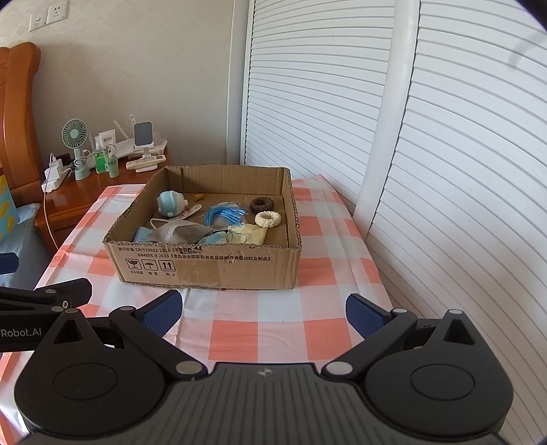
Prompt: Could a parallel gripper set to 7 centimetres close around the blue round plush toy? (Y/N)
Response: Y.

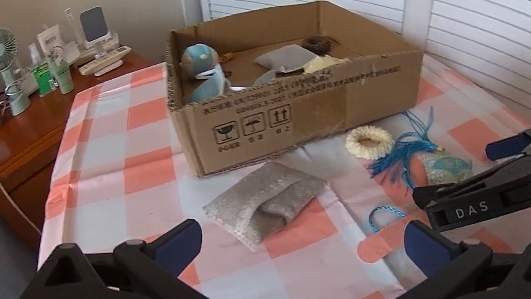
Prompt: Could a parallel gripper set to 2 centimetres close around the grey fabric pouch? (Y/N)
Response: N.

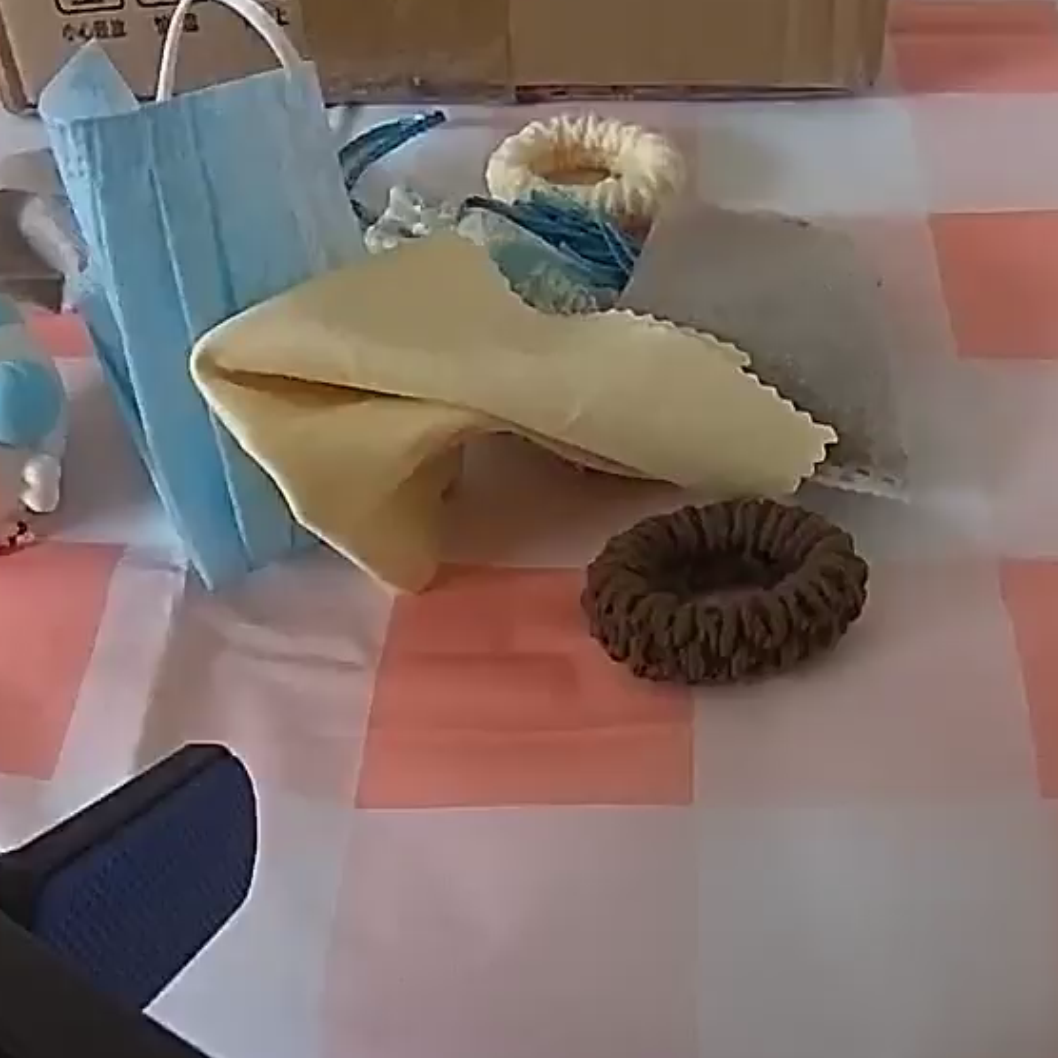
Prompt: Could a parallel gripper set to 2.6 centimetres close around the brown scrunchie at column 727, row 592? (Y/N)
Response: N.

